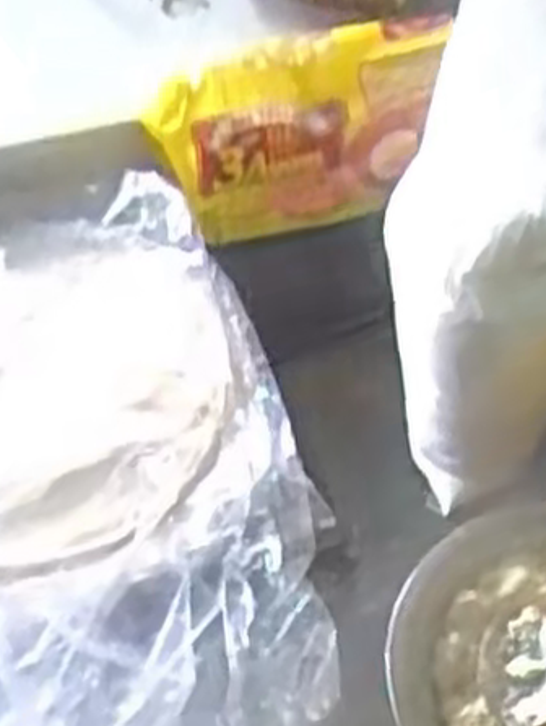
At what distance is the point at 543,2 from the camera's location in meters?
0.486

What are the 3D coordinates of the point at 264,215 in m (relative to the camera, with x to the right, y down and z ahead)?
(-0.004, -0.087, 0.750)

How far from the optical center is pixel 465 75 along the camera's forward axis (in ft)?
1.786

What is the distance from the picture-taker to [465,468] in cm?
64.0

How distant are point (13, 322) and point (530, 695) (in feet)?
1.100

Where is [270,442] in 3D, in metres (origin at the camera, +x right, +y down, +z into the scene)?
(-0.001, 0.041, 0.627)

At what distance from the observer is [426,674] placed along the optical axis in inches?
21.90

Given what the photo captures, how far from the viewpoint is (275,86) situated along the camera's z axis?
71.7 cm

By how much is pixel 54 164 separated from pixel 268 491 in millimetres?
242

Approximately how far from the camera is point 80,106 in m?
0.973

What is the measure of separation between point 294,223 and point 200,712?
12.56 inches

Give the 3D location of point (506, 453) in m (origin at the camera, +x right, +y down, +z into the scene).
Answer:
(0.128, 0.050, 0.656)

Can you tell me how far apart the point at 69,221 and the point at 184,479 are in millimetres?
184

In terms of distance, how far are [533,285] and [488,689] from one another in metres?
0.190

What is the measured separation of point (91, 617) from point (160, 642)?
34 millimetres

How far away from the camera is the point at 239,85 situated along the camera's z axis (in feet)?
2.227

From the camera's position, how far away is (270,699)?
56.7cm

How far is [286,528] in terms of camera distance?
601 millimetres
